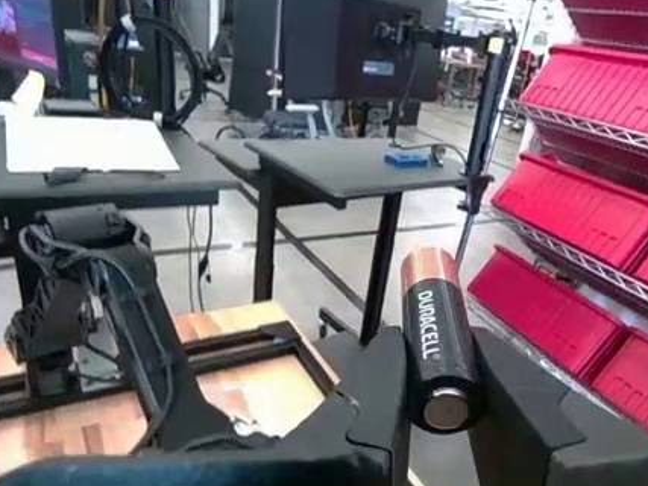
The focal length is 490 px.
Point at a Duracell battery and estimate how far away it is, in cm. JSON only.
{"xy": [443, 380], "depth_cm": 8.7}
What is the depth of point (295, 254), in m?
2.98
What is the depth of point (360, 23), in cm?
130.5
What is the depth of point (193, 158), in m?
1.14
